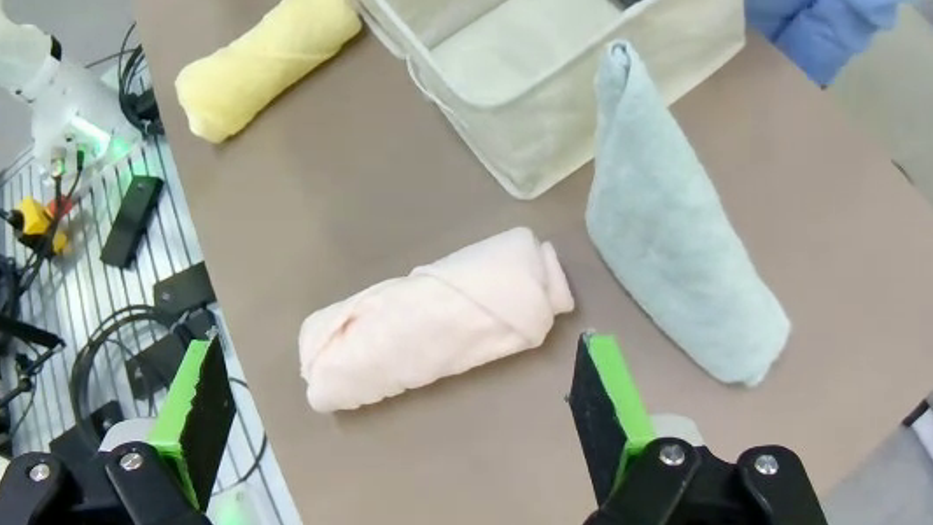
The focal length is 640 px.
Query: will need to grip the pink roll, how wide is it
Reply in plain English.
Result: 8.3 centimeters
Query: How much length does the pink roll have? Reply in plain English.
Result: About 21.2 centimeters.
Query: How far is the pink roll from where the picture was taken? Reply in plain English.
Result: Close to 44.3 centimeters.
